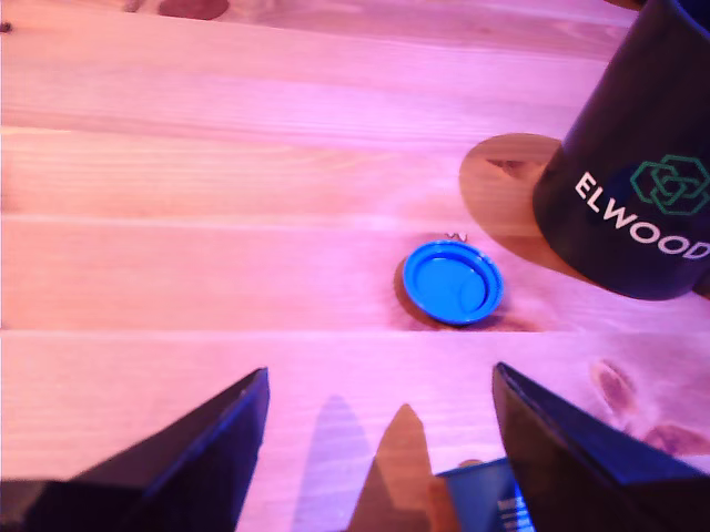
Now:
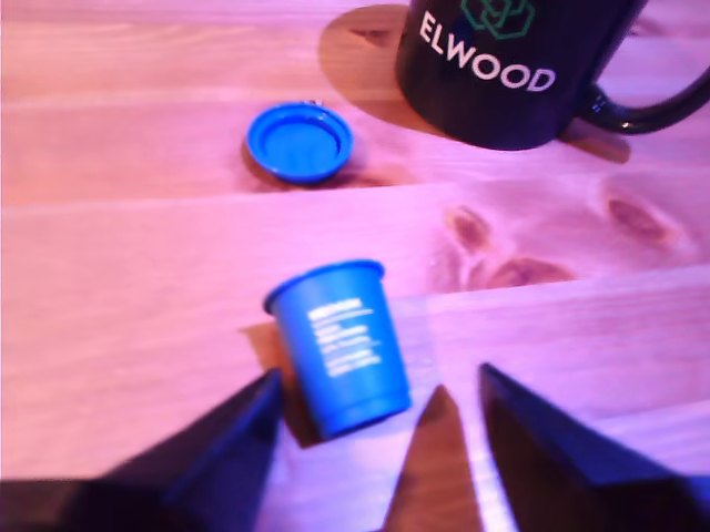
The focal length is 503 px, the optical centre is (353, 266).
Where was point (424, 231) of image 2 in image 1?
[570, 385]
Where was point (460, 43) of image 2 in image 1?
[621, 209]
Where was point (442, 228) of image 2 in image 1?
[588, 384]
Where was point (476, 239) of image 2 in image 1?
[622, 400]
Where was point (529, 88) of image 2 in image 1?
[685, 255]
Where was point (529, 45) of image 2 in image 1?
[694, 223]
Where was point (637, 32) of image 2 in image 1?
out of view
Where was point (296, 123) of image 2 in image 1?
[445, 260]
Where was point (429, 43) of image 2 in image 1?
[585, 200]
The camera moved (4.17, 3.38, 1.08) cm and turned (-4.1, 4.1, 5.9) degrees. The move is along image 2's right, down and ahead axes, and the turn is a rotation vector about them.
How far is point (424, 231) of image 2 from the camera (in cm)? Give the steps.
Same point in image 1: (570, 385)
Lens distortion: small
Without the rotation = (570, 385) rotated by (4.1, -4.1, -5.9) degrees = (535, 325)
Shift in x = 535 - 424 = 111 px
Pixels from centre = 535 - 353 = 182 px
Depth = (focal length * move right - pixels from centre * move ahead) / shift = (503 * 4.17 - 182 * 1.08) / 111 = (2097.51 - 196.56) / 111 = 1900.95 / 111 = 17.1 cm
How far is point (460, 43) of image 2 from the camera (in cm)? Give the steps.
Same point in image 1: (621, 209)
Lens distortion: small
Without the rotation = (621, 209) rotated by (4.1, -4.1, -5.9) degrees = (571, 150)
Shift in x = 571 - 460 = 111 px
Pixels from centre = 571 - 353 = 218 px
Depth = (focal length * move right - pixels from centre * move ahead) / shift = (503 * 4.17 - 218 * 1.08) / 111 = (2097.51 - 235.44) / 111 = 1862.07 / 111 = 16.8 cm
